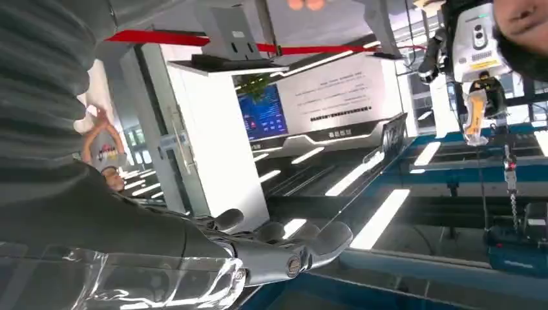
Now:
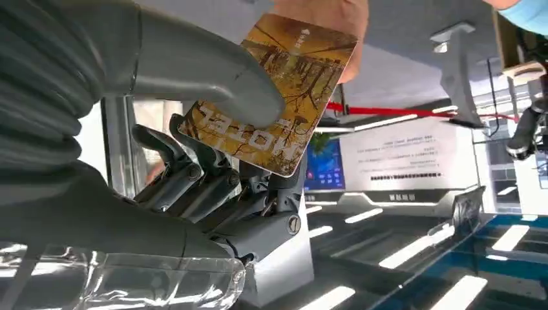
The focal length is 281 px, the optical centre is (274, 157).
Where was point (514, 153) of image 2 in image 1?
[424, 77]
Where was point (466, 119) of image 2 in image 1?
[387, 51]
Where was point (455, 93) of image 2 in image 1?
[377, 26]
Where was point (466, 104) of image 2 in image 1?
[386, 36]
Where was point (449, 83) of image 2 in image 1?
[371, 16]
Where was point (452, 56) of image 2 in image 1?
out of view
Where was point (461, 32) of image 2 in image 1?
out of view
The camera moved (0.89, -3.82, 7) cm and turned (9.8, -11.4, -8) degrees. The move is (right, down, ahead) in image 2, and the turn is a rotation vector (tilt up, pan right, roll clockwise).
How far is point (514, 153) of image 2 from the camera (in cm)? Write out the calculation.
In image 1: (424, 77)
Lens distortion: small
With the camera's turn undone = (424, 77) rotated by (-9.8, 11.4, 8) degrees = (507, 147)
Parallax in x = 507 - 514 = -7 px, too small to triangulate
Depth ~ 151.3 cm
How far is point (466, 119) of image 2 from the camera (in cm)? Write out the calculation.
In image 1: (387, 51)
Lens distortion: small
With the camera's turn undone = (387, 51) rotated by (-9.8, 11.4, 8) degrees = (463, 116)
Parallax in x = 463 - 466 = -3 px, too small to triangulate
Depth ~ 278.4 cm
